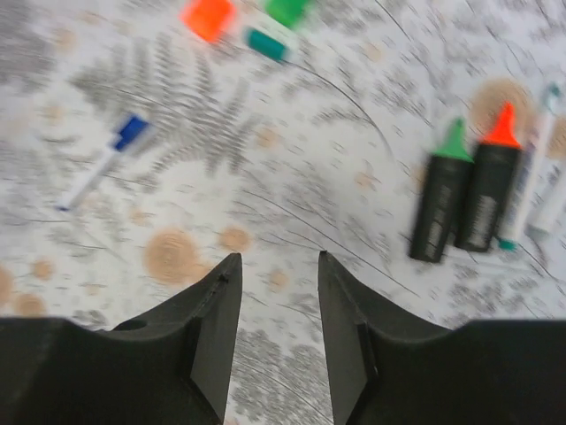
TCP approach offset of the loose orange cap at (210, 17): 18.7cm
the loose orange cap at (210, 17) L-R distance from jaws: left: 5.2cm
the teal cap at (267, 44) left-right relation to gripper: left
